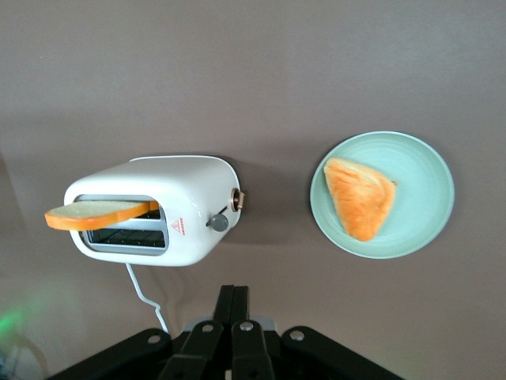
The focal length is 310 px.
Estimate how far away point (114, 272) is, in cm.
65.9
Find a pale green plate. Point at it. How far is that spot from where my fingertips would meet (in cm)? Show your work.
Where the fingertips would meet: at (237, 295), depth ≈ 15.5 cm
Pale green plate: at (422, 207), depth ≈ 45.2 cm
Forward = object depth - fingertip depth = 45.2 - 15.5 = 29.7 cm
Right of the fingertips ≈ 25.8 cm
Down from the fingertips ≈ -2.8 cm
Distance = √(forward² + right² + down²) = √(29.7² + 25.8² + (-2.8)²) = 39.4 cm
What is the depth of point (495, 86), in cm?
39.5
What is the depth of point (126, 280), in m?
0.656
